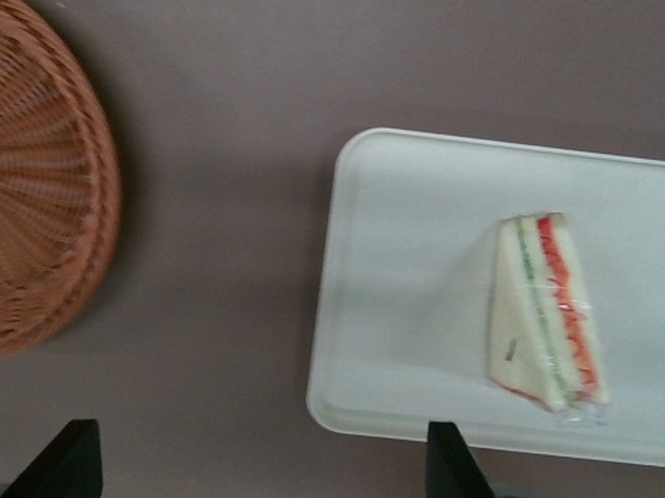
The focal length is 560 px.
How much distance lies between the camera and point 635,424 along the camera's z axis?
49.7 cm

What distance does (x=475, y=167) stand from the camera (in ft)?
1.400

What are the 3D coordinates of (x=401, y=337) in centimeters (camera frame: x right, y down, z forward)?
(5.8, 7.5, 47.0)

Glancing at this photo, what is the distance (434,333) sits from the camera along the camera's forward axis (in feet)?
1.540

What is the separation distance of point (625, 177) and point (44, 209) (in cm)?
44.6

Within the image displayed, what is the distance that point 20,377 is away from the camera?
48.1 cm

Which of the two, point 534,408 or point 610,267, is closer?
point 610,267

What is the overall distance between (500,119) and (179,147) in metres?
0.243

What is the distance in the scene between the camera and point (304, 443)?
1.651 feet

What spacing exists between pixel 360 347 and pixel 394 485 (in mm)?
149

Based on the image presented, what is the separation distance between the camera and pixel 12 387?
48.4 centimetres

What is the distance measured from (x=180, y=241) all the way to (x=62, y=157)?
0.108 meters

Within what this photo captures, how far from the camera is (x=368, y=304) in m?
0.461

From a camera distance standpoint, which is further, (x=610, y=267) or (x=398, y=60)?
(x=610, y=267)

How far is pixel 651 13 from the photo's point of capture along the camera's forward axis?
15.53 inches

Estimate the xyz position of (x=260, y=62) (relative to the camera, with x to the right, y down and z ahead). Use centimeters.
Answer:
(-5.3, -13.7, 40.3)

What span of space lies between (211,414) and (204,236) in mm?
168

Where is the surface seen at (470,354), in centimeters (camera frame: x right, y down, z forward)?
(11.7, 9.0, 47.6)

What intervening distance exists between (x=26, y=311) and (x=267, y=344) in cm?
19.4

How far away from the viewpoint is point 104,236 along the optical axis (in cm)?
38.1

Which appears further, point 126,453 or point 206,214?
point 126,453

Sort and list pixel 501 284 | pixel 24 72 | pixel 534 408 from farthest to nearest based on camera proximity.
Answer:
pixel 534 408, pixel 501 284, pixel 24 72

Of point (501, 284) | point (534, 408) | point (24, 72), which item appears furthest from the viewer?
point (534, 408)
